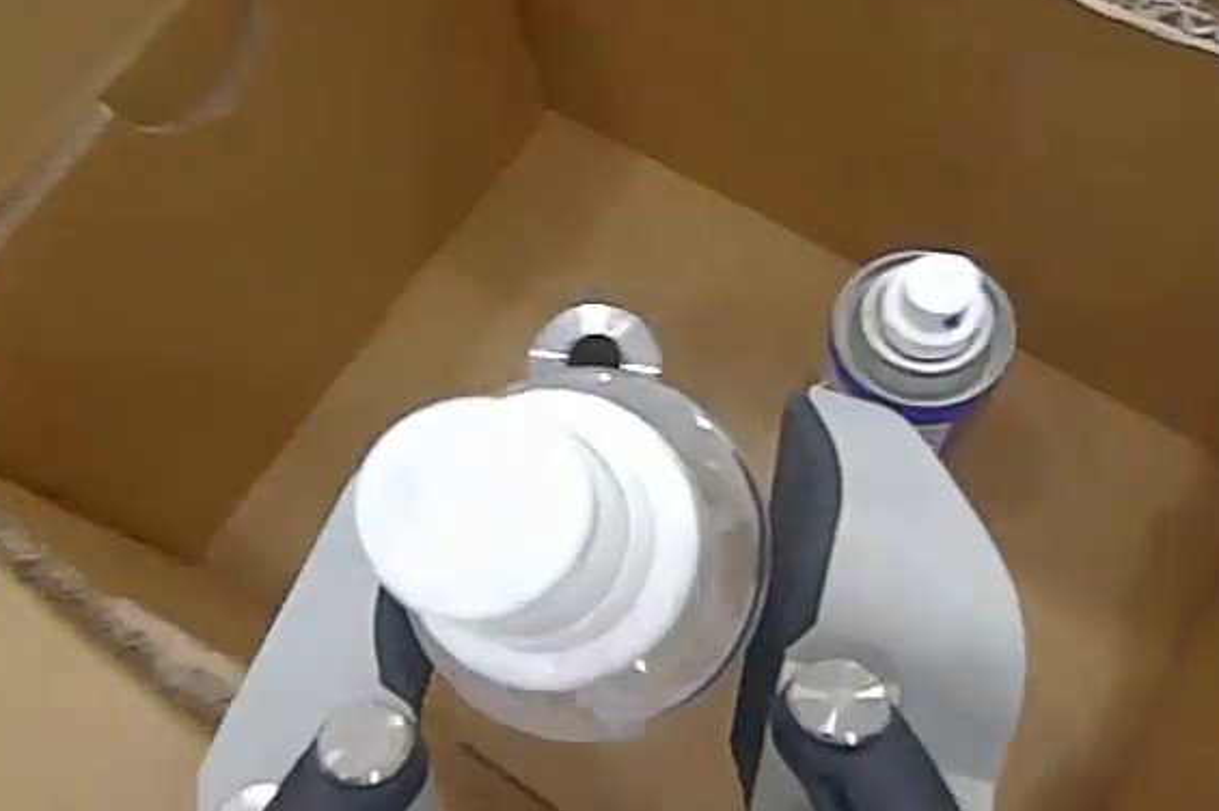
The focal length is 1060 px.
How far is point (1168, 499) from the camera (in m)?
0.335
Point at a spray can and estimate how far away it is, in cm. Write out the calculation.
Position in the image: (930, 333)
Edge pixels: (841, 290), (1003, 377)
Apparent span = √((1003 - 841)² + (377 - 290)²) = 184 px
Real span ≈ 4.5 cm
Depth = focal length · real span / apparent span = 1060 · 4.5 / 184 = 25.9 cm
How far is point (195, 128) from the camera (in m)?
0.270
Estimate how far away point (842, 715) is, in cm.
8.1
